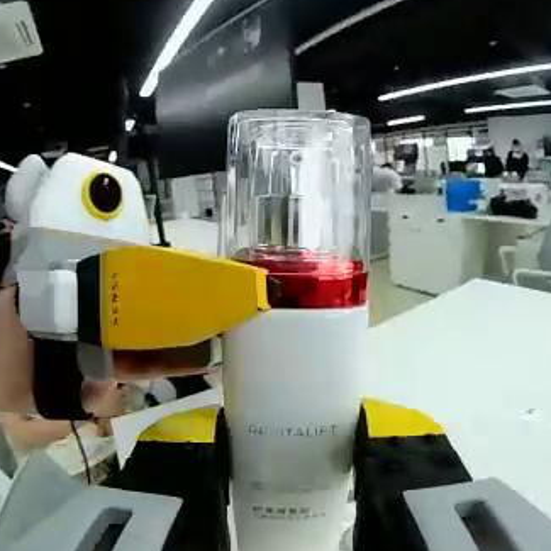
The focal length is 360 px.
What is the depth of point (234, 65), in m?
0.692
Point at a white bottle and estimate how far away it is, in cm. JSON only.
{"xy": [295, 204], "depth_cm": 8.6}
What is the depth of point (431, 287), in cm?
288.1
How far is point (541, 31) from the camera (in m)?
2.766
